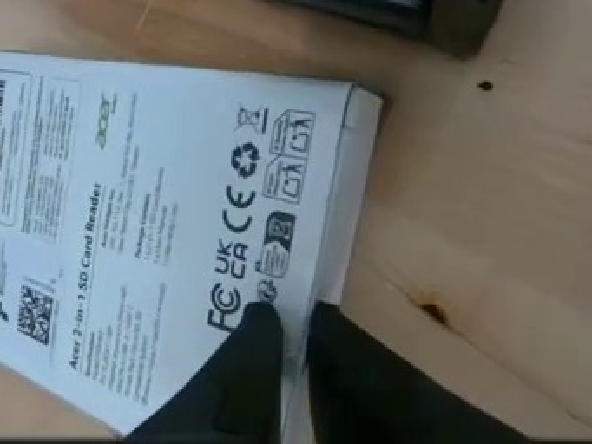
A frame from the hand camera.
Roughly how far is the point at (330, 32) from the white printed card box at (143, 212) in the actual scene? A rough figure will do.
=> approximately 5 cm
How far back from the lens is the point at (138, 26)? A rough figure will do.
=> approximately 14 cm
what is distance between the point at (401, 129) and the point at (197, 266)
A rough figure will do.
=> approximately 5 cm
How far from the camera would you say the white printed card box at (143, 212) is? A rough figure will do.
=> approximately 12 cm
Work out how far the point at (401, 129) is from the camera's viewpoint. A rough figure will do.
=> approximately 10 cm
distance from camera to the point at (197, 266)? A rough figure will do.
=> approximately 11 cm
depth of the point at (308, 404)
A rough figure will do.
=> approximately 10 cm
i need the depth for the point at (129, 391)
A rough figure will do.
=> approximately 12 cm
